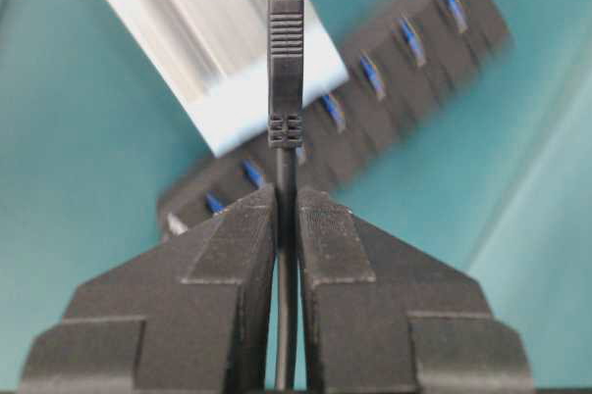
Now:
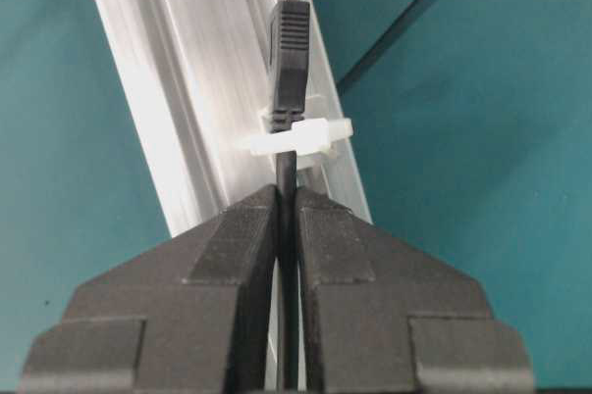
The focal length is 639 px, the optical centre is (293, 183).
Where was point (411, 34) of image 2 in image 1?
out of view
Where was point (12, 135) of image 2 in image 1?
out of view
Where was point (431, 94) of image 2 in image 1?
out of view
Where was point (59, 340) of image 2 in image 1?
on the gripper
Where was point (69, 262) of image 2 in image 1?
out of view
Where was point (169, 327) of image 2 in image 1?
on the gripper
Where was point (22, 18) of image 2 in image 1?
out of view
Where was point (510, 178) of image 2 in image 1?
out of view
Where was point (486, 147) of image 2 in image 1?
out of view
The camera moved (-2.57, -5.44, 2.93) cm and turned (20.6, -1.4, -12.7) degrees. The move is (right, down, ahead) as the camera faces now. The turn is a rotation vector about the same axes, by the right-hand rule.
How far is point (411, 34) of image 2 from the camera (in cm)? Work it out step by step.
Match in image 1: out of view, so can't triangulate
Depth ≈ 22.0 cm
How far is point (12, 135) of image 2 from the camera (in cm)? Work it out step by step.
Match in image 1: out of view, so can't triangulate
Depth ≈ 20.7 cm
